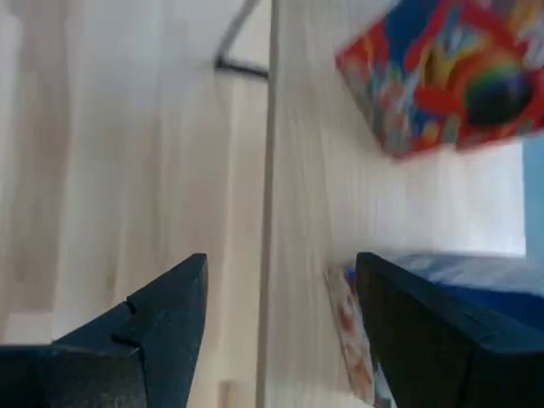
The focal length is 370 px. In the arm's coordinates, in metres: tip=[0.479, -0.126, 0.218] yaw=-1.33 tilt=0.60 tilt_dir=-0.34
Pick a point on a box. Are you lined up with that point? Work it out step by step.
Box: at (473, 73)
Going straight down, the gripper lands at: (174, 256)
Offset right in the image: about 0.091 m
Offset up in the image: about 0.080 m
Image right, in the arm's axes = (cos(yaw), sin(yaw)) = (cos(-1.33), sin(-1.33)) = (0.238, -0.971)
Image up, in the arm's axes = (-sin(yaw), cos(yaw)) = (0.971, 0.238)
Move = offset right * image right + offset up * image up = 0.091 * (0.238, -0.971) + 0.080 * (0.971, 0.238) = (0.099, -0.069) m
Goal = tip + move = (0.479, -0.126) + (0.099, -0.069) = (0.578, -0.195) m
Length of the move = sqrt(0.099^2 + (-0.069)^2) = 0.121 m
Lined up (within 0.02 m)? 0.121 >= 0.02, so no
